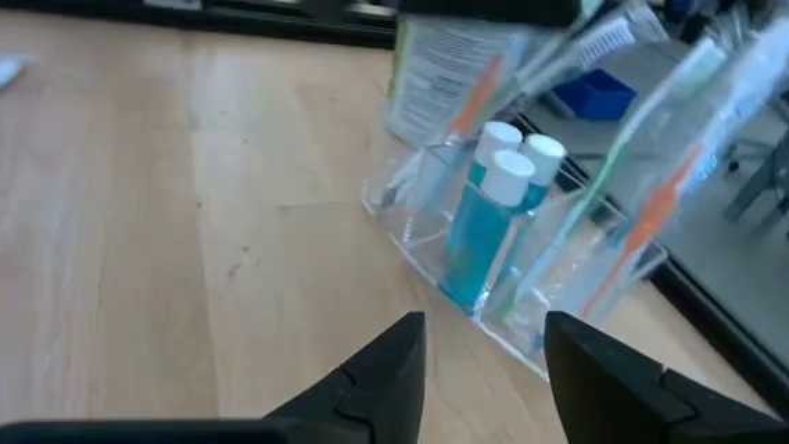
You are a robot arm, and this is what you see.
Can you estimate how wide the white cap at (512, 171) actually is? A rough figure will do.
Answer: Probably around 2cm.
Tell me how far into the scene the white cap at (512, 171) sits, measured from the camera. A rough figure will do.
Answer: The depth is 22cm.
